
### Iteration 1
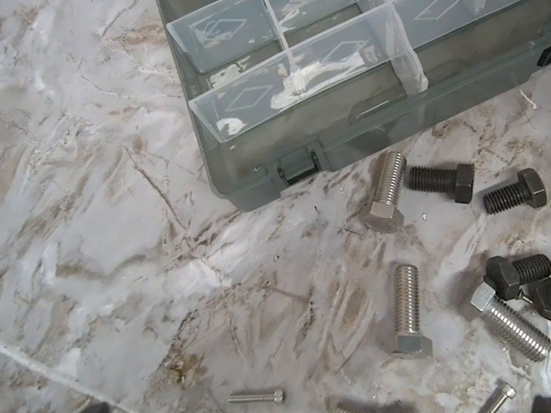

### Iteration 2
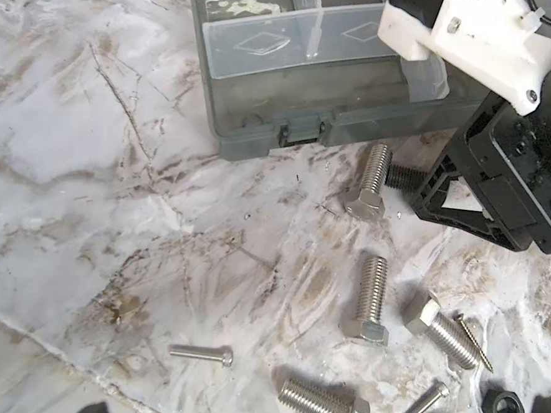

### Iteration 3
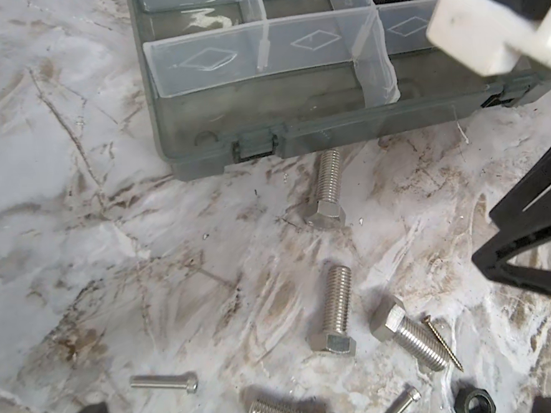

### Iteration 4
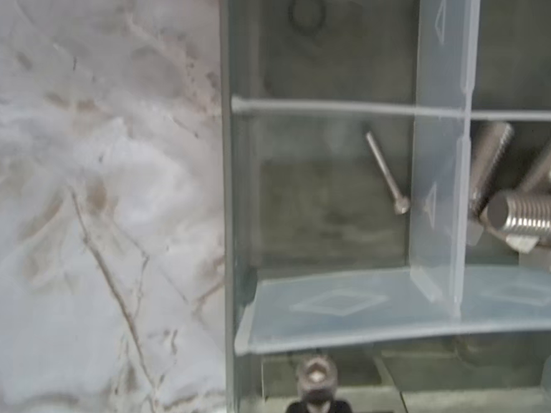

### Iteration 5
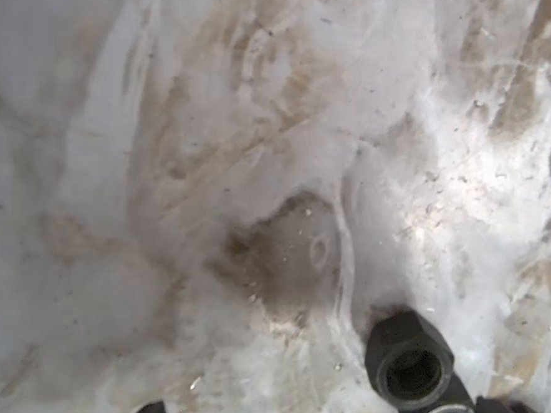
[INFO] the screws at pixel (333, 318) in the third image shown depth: 0.253 m.
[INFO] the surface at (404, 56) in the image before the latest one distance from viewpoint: 0.173 m.
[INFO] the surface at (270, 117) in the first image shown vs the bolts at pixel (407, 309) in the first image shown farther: The surface at (270, 117) in the first image shown.
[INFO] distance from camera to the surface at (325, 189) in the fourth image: 0.184 m.
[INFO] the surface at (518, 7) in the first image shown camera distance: 0.299 m.
